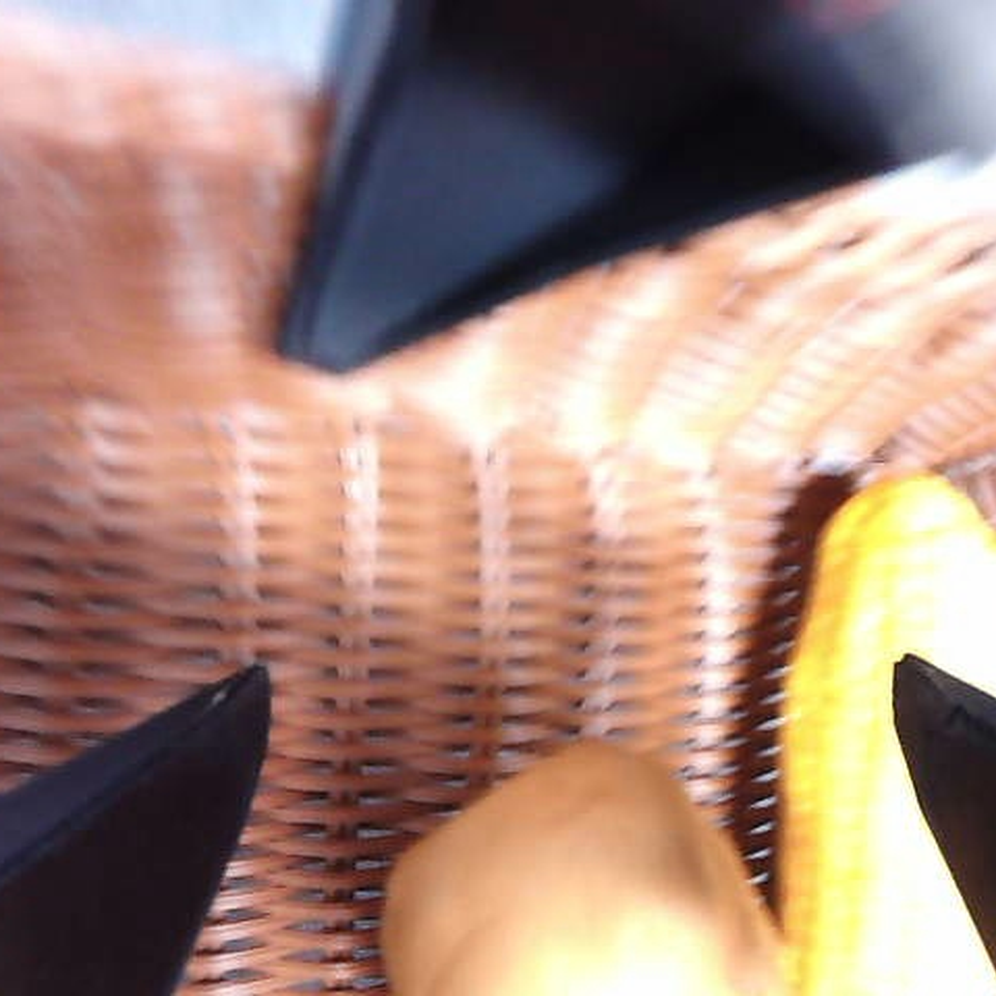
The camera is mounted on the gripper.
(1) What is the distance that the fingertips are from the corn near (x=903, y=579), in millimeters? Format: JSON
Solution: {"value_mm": 98}
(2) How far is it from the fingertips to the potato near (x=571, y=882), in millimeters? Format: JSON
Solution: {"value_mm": 25}
